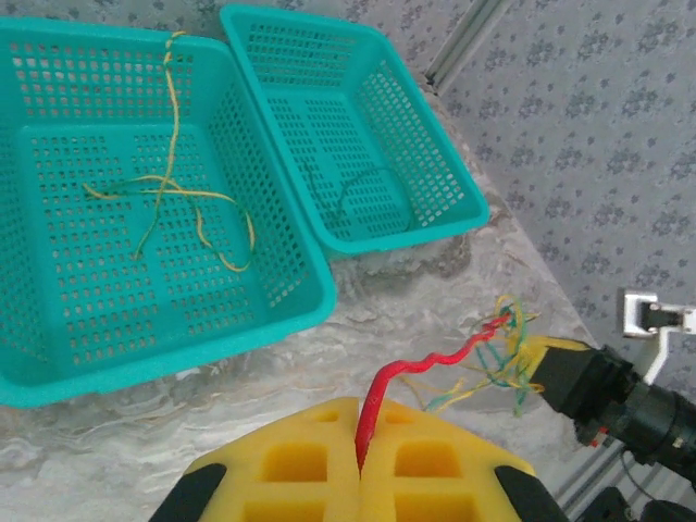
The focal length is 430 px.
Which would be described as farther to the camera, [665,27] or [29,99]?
[665,27]

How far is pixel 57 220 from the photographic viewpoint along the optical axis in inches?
16.40

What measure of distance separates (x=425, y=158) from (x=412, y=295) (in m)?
0.20

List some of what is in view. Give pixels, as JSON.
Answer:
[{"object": "red cable", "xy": [376, 393]}]

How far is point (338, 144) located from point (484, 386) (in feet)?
1.29

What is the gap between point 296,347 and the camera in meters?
0.47

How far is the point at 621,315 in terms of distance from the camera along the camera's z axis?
354 millimetres

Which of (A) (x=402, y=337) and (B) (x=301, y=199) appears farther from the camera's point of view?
(A) (x=402, y=337)

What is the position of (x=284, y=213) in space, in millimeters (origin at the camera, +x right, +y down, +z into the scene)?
(-69, -48, 427)

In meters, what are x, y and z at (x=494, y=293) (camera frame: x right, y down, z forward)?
(0.210, 0.047, 0.635)

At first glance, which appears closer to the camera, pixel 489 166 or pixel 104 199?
pixel 104 199

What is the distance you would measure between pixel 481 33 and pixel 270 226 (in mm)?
604

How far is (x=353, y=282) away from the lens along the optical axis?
538 millimetres

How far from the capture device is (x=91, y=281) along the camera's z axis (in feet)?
1.33

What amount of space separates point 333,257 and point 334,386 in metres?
0.14

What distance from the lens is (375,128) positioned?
659mm

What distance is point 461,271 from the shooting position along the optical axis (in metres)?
0.63

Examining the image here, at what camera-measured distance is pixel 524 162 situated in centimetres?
78.5
